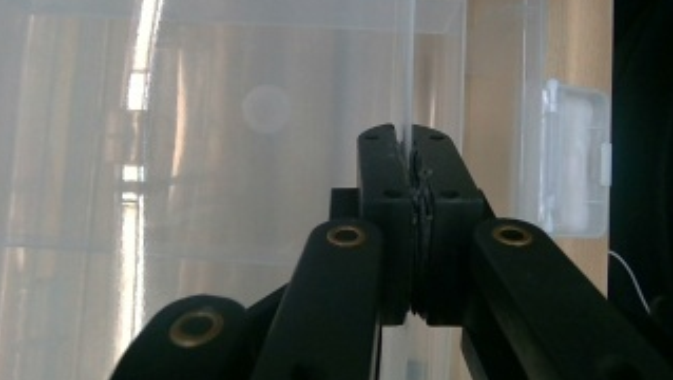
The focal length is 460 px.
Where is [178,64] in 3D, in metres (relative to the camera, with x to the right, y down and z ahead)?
(-0.071, -0.057, 0.209)

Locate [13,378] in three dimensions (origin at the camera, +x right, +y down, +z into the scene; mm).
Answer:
(-142, 83, 215)

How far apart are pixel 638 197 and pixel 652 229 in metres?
0.02

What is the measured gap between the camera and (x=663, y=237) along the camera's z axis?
0.979ft

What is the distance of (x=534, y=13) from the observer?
0.589 ft

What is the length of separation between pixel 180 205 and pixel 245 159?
0.04 meters

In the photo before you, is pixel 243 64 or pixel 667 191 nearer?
pixel 243 64

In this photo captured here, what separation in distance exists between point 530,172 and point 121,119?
18.0cm

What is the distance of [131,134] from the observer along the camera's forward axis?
211mm

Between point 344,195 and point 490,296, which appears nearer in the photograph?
point 490,296

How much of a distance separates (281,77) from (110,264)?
4.47 inches

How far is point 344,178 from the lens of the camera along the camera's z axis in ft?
0.67

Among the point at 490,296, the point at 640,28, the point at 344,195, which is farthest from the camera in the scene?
the point at 640,28

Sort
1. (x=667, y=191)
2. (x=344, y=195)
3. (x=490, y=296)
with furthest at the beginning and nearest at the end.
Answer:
1. (x=667, y=191)
2. (x=344, y=195)
3. (x=490, y=296)

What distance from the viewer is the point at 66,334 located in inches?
8.42

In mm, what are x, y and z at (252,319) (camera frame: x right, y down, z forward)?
(-12, 18, 65)

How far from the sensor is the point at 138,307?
0.696 ft

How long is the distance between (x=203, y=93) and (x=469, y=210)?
6.25 inches

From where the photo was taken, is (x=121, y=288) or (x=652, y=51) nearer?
(x=121, y=288)

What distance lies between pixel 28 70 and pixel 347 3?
147 mm

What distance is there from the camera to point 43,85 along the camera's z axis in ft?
0.70

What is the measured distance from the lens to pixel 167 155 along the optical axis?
0.690 feet

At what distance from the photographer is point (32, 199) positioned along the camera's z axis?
0.21 metres
